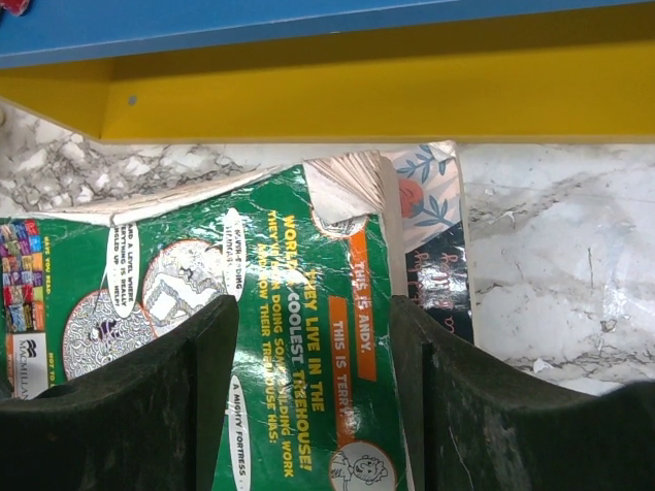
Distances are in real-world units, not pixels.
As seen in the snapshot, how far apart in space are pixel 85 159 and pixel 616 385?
461mm

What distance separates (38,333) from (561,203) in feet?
0.946

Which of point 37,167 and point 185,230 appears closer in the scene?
point 185,230

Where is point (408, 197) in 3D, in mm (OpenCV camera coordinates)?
(30, -18, 166)

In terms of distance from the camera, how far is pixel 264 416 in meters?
0.160

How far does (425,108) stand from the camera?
11.63 inches

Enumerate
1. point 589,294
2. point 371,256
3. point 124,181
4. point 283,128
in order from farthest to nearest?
point 124,181, point 283,128, point 589,294, point 371,256

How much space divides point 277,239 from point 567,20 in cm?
23.7

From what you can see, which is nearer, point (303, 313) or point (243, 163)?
point (303, 313)

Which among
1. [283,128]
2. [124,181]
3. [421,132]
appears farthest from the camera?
[124,181]

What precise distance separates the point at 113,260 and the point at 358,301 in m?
0.109

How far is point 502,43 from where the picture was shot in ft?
0.924

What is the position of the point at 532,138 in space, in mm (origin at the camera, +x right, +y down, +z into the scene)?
(125, -65, 271)

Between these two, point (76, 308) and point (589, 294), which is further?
point (589, 294)

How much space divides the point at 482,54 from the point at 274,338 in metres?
0.233

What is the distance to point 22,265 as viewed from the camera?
21.1 centimetres

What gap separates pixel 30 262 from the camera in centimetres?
21.0

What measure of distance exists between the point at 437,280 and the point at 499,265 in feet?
0.429

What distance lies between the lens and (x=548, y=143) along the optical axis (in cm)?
27.3

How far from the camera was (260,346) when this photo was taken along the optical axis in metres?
0.163

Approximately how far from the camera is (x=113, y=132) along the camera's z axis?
0.399m

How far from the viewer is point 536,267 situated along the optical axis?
26.6cm

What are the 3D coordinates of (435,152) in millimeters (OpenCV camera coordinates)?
(40, -34, 164)
